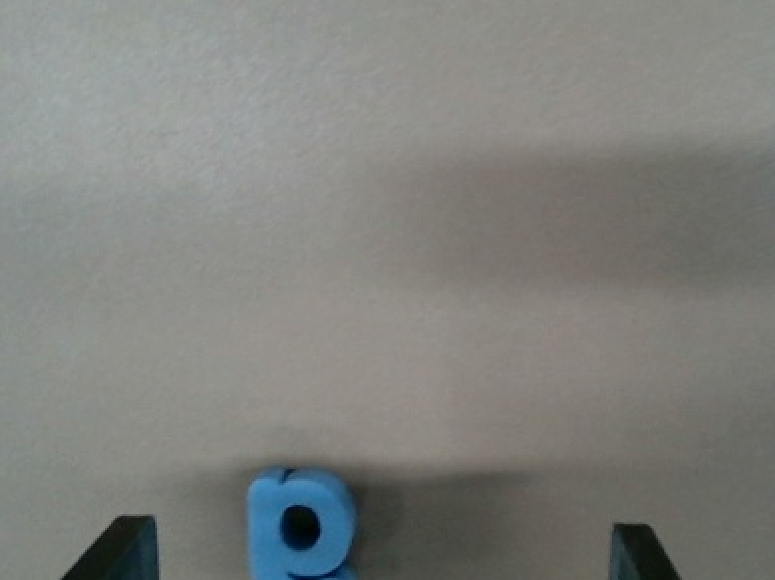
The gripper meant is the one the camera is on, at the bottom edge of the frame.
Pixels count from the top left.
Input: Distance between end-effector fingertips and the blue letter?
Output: 0.027 m
